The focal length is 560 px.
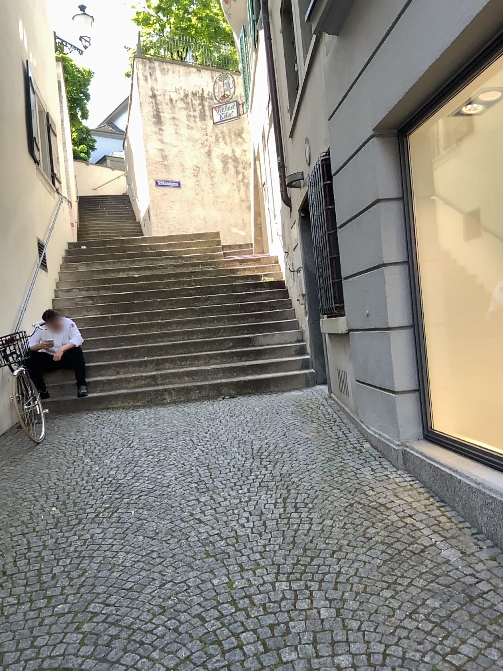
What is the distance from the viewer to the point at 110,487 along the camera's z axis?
3695mm

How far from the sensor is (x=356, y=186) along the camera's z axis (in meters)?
3.86

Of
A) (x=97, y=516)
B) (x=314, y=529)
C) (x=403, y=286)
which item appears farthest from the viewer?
(x=403, y=286)

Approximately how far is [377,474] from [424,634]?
1.55 m

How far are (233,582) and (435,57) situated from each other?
2.51 m

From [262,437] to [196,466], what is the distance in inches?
30.7

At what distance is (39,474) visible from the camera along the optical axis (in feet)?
13.4

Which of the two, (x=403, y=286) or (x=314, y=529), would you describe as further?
(x=403, y=286)

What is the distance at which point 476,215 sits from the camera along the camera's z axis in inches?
141

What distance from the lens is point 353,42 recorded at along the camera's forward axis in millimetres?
3664

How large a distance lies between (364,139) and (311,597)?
2.71m

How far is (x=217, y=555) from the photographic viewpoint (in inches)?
103

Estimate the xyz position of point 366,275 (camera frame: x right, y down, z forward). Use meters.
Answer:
(0.78, -0.40, 3.82)

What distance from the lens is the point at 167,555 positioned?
2662 millimetres

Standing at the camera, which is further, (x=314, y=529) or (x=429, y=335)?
(x=429, y=335)

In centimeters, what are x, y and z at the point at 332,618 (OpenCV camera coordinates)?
(29, 105, 206)

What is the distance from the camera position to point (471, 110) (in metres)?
3.48

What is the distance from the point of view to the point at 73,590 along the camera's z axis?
7.95 feet

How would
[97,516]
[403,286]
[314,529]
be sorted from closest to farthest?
1. [314,529]
2. [97,516]
3. [403,286]

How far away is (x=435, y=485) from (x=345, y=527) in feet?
1.96

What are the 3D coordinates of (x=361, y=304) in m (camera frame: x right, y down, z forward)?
(0.77, -0.21, 3.95)

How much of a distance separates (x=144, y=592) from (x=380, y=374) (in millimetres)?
2115
